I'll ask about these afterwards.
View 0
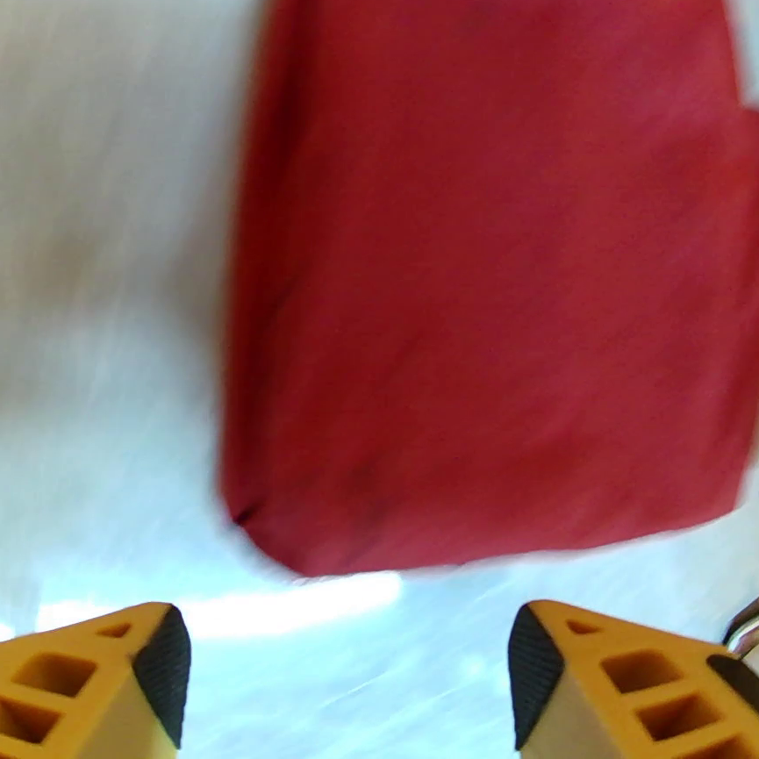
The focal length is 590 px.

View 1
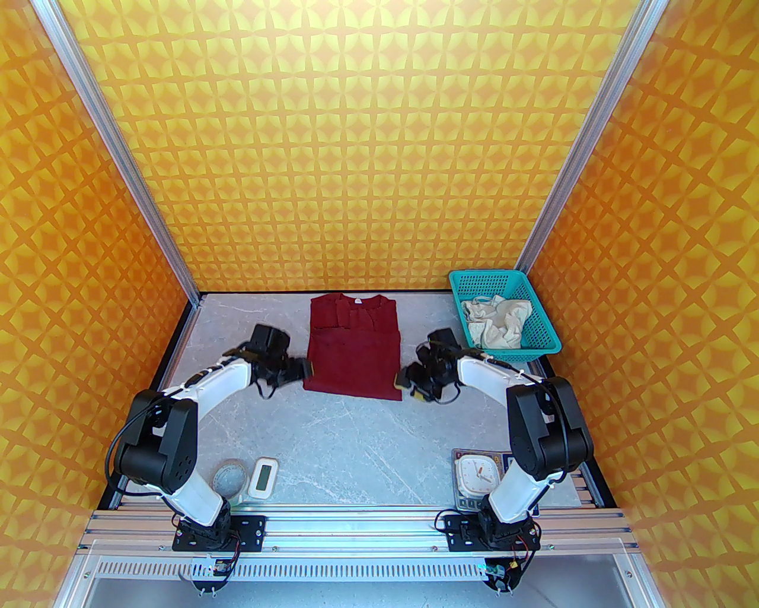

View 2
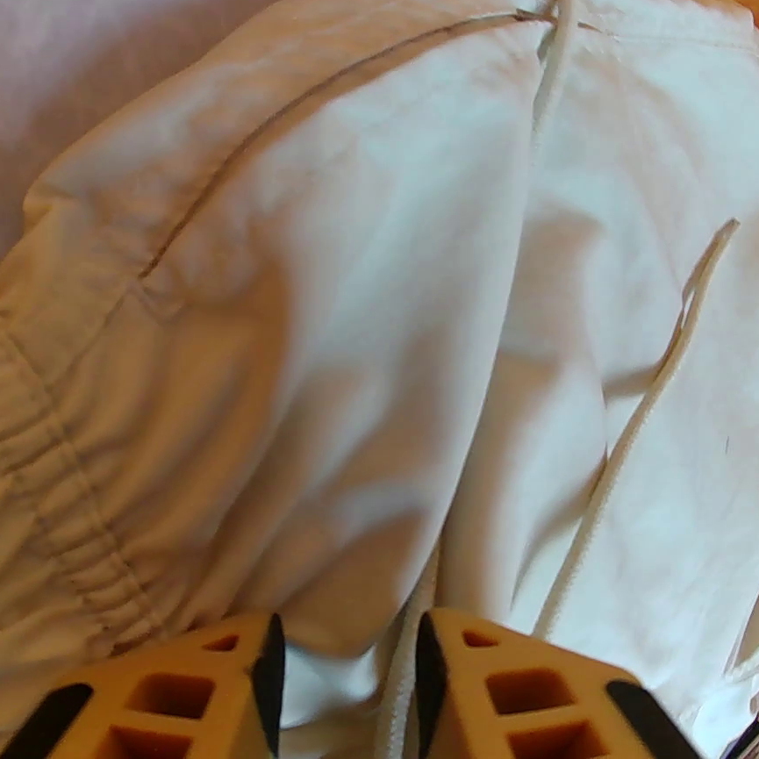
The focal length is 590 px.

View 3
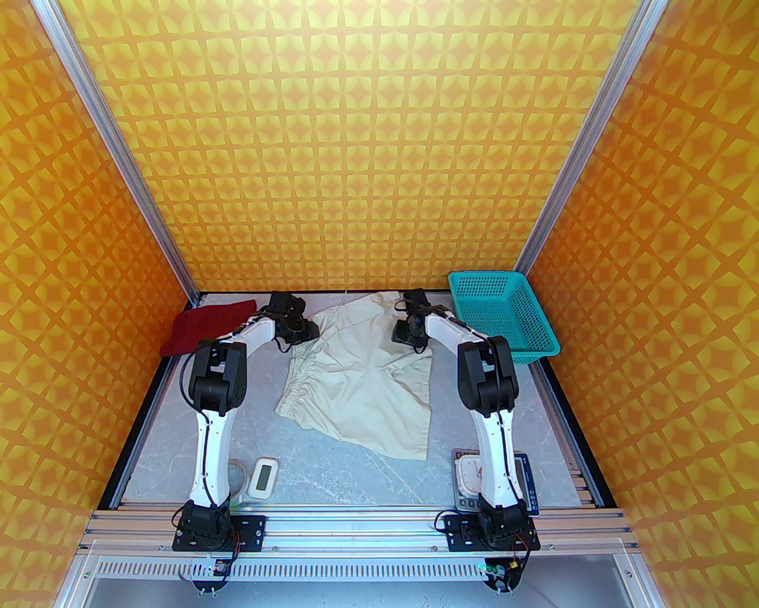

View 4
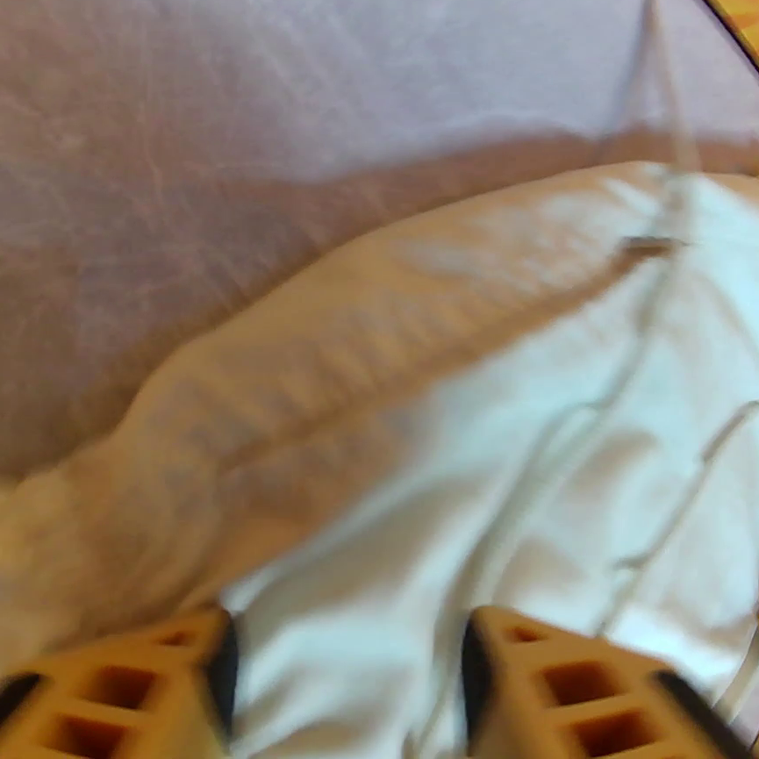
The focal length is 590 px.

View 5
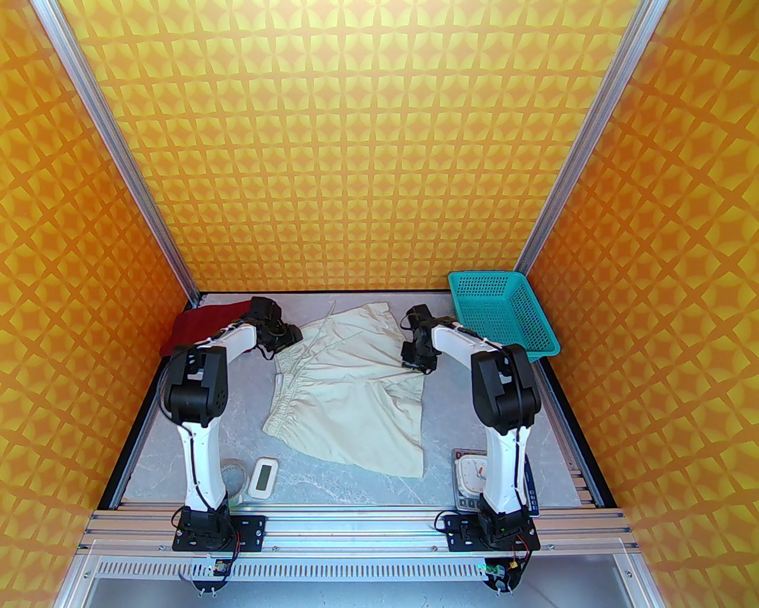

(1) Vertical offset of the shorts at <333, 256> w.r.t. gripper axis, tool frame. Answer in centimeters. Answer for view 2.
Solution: up by 5.1
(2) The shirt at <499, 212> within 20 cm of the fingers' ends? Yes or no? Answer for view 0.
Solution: Yes.
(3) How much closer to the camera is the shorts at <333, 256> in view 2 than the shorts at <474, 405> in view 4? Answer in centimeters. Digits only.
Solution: 3.5
